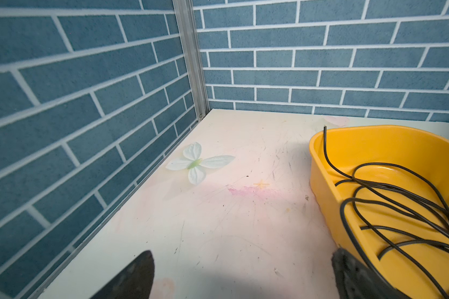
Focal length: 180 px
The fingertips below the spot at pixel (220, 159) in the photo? yes
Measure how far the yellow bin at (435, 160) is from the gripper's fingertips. ~286 mm
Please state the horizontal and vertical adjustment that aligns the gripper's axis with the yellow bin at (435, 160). right by 249 mm, then down by 24 mm
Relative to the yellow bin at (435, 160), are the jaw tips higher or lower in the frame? lower
